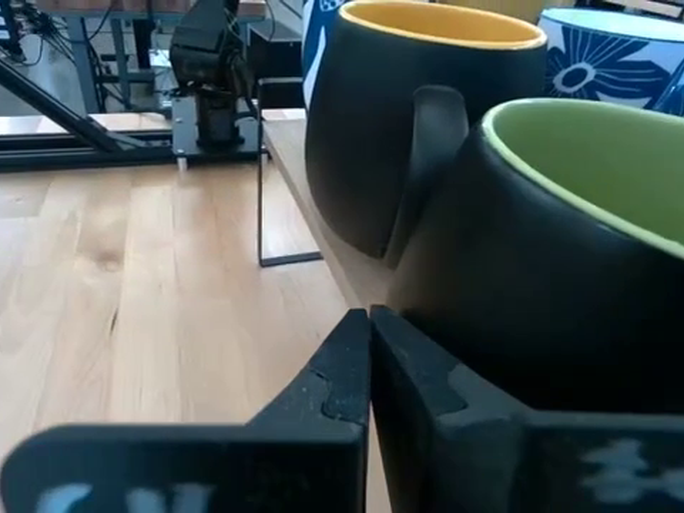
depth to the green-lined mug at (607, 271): 3.0 in
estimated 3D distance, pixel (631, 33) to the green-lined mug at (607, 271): 7.2 in
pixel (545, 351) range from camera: 3.3 in
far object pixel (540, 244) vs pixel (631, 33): pixel (631, 33)
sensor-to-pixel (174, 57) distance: 21.6 in
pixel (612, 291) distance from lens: 3.0 in
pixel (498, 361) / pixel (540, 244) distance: 1.0 in
